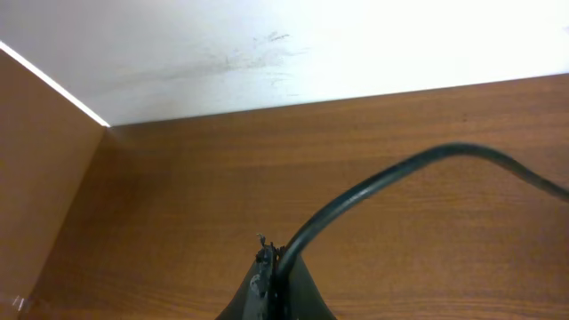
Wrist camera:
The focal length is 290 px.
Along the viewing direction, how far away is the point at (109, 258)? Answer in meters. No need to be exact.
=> ~0.55 m
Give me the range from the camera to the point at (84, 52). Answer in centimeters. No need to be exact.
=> ~56 cm
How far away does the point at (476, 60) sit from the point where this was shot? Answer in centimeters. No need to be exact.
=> ~51 cm
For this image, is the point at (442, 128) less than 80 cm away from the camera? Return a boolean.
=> true
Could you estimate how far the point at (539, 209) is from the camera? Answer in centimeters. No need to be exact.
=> ~42 cm
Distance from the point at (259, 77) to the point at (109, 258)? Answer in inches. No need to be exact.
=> ~18 in
